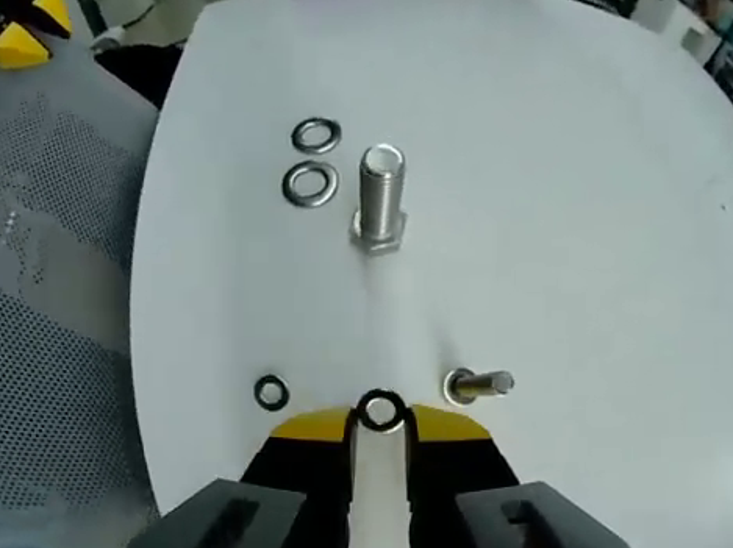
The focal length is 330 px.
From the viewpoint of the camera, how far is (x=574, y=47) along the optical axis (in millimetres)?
301

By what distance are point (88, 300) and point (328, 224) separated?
0.192 metres

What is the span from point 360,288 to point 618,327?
0.176 meters

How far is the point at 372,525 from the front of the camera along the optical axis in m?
0.139

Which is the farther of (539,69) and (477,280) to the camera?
(539,69)

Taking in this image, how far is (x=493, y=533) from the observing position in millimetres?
45

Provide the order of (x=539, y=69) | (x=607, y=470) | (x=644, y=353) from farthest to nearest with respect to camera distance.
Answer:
1. (x=539, y=69)
2. (x=644, y=353)
3. (x=607, y=470)

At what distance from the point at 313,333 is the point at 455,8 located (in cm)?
42.4

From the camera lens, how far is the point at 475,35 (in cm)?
28.7

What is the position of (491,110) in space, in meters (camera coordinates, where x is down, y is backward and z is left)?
(-0.136, -0.238, -0.105)

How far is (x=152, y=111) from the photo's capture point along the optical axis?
24.2cm

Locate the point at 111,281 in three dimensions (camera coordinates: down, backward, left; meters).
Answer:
(0.008, -0.197, 0.193)

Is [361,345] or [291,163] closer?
[361,345]

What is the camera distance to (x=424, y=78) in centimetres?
25.0

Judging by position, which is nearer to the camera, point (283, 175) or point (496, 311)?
point (496, 311)

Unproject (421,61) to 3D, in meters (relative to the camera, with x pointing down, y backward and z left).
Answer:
(-0.198, -0.260, -0.051)

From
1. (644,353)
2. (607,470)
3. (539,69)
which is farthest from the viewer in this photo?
(539,69)

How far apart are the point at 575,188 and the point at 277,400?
0.826 ft

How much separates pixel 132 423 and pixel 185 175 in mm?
182

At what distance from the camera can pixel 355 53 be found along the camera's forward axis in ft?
0.865

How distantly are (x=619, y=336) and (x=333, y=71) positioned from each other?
31.0 cm

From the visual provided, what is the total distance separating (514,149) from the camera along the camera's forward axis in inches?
8.77

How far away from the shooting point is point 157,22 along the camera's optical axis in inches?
74.21
